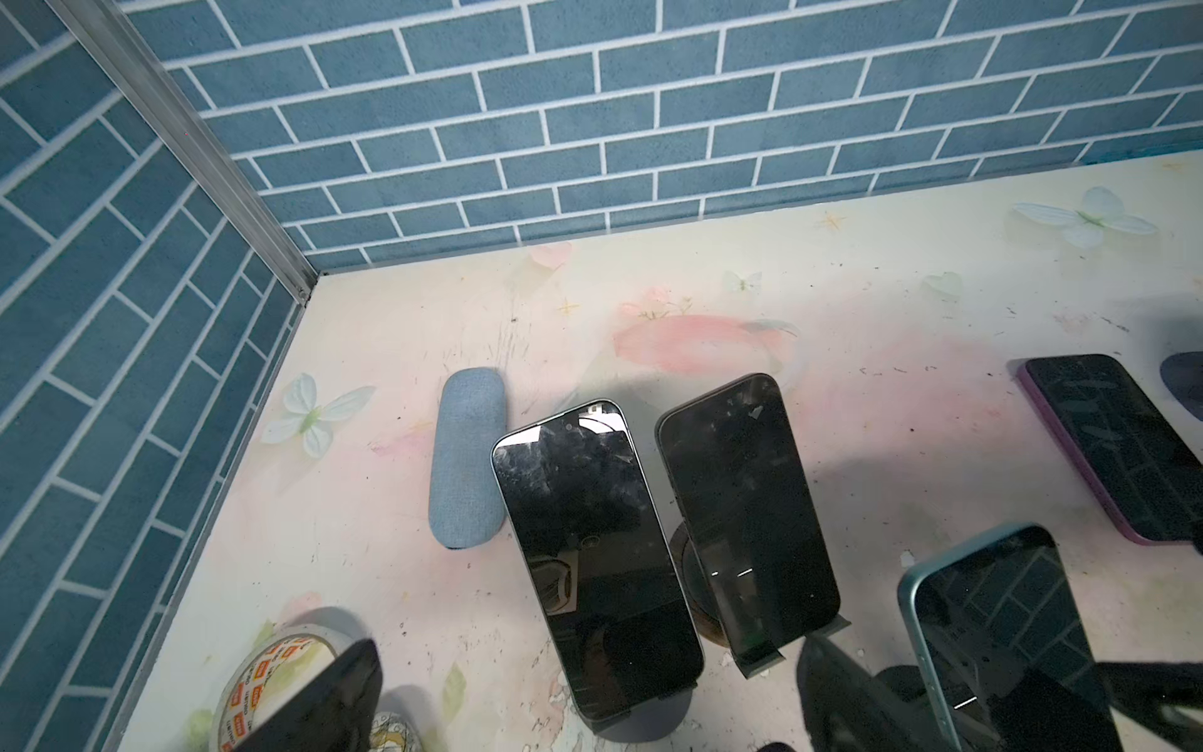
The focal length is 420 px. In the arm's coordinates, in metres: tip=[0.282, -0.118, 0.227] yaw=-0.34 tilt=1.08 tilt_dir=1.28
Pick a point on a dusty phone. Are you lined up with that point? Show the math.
Dusty phone: at (566, 463)
Going straight down, the gripper lands at: (606, 696)
Gap right in the image ≈ -0.014 m
Gap up in the image ≈ 0.088 m
Image right, in the arm's axes = (cos(yaw), sin(yaw)) = (cos(-0.34), sin(-0.34)) = (0.943, -0.333)
Image up, in the arm's axes = (-sin(yaw), cos(yaw)) = (0.333, 0.943)
Move = gap right × image right + gap up × image up = -0.014 × (0.943, -0.333) + 0.088 × (0.333, 0.943) = (0.016, 0.088) m
Goal = tip + move = (0.282, -0.118) + (0.016, 0.088) = (0.298, -0.030) m
Length of the move = √(0.016² + 0.088²) = 0.089 m
Lined up (within 0.02 m)? 0.089 ≥ 0.02, so no
